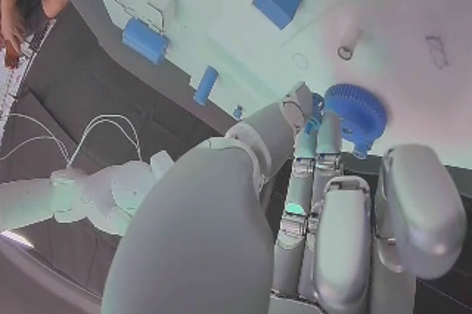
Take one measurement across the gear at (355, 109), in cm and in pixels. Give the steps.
Actual size: about 4.6 cm
Opposite edges: (338, 85), (377, 138)
Size in pixels = sqrt((377 - 338)^2 + (138 - 85)^2) = 66 px
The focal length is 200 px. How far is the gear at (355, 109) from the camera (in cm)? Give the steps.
Depth = focal length * actual size / size in pixels = 200 * 4.6 / 66 = 13.9 cm
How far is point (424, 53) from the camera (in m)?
0.079
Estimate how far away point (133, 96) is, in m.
1.089
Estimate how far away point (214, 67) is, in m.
0.228
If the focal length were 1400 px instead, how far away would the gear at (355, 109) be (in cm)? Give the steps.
Depth = focal length * actual size / size in pixels = 1400 * 4.6 / 66 = 97.6 cm
